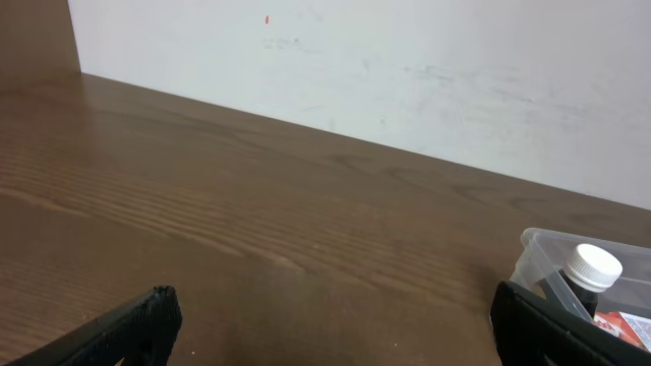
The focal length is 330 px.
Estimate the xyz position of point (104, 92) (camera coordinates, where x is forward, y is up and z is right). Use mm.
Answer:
(587, 165, -402)

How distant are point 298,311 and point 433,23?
46.3 cm

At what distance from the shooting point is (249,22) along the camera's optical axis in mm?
546

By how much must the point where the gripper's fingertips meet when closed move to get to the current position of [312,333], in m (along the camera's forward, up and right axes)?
(0.175, -0.089, -0.011)

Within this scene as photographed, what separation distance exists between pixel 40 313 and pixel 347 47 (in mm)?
504

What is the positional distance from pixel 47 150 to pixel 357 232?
0.40m

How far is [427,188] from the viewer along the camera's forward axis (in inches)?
20.43

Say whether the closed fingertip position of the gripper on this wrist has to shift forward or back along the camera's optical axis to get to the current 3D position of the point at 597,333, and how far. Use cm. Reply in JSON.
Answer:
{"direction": "back", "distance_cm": 3.3}

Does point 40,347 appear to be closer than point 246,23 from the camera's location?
Yes

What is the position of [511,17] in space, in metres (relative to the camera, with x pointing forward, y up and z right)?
(0.490, 0.249, 0.274)

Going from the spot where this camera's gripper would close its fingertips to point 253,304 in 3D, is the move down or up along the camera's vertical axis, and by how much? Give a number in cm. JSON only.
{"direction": "down", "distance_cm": 6.9}

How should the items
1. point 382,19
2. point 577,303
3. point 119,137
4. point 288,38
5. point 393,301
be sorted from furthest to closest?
1. point 288,38
2. point 382,19
3. point 119,137
4. point 393,301
5. point 577,303

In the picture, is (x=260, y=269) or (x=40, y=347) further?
(x=260, y=269)

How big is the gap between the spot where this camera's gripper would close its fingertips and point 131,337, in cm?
4.8

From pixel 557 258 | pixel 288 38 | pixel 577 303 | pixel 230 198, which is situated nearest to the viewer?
pixel 577 303

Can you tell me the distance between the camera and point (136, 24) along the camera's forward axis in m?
0.57

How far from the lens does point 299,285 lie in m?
0.31

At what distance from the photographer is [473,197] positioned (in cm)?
52.3

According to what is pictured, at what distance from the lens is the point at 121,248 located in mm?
304

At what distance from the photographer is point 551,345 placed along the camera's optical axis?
0.06 metres

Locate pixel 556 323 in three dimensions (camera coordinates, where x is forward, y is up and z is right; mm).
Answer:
(66, -28, 46)

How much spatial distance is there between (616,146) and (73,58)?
99.3 centimetres

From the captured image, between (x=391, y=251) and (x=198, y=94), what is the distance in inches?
18.70

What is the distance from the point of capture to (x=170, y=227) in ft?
1.11

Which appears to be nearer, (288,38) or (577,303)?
(577,303)

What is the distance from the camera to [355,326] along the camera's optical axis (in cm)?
28.3

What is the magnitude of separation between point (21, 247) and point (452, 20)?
1.938ft
